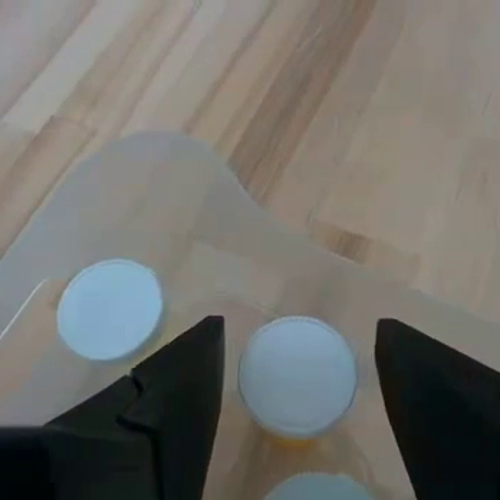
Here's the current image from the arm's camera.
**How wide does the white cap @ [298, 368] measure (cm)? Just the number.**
2.3

